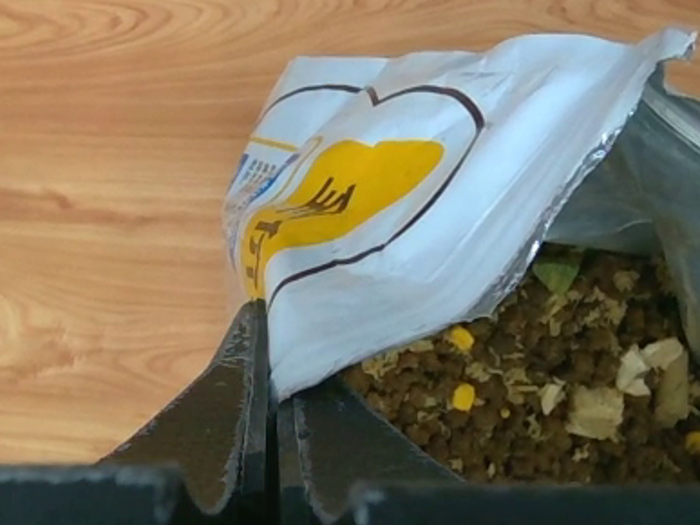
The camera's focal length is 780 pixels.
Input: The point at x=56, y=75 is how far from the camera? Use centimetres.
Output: 46.7 cm
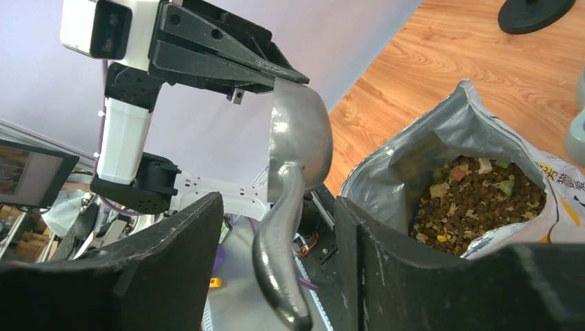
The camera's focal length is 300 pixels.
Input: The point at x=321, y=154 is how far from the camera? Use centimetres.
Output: 17.6 cm
